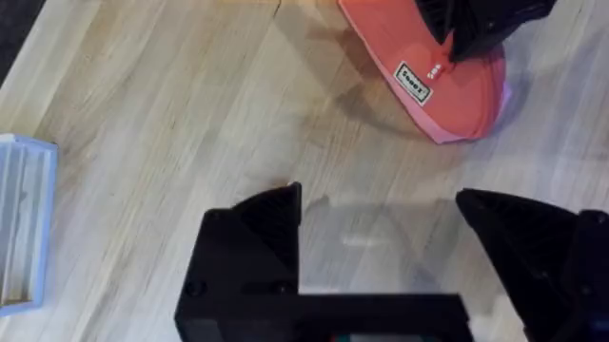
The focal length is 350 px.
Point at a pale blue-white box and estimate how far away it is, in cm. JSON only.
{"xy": [19, 228], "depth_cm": 37.0}
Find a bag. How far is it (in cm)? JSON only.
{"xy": [447, 86], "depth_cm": 25.7}
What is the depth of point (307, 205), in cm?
33.0
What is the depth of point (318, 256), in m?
0.318
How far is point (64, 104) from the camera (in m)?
0.422
